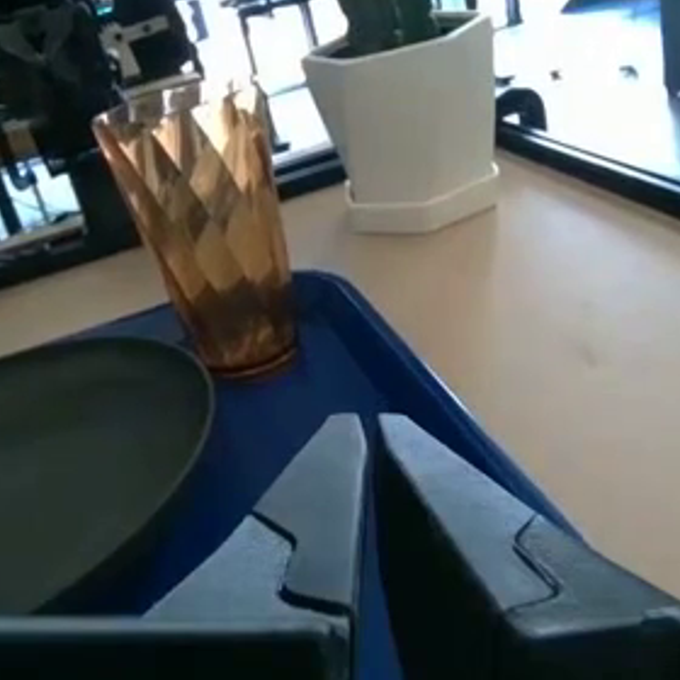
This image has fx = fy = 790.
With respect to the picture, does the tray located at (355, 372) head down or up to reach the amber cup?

up

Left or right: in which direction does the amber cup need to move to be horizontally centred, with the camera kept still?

right

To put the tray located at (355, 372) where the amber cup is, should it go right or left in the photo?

left

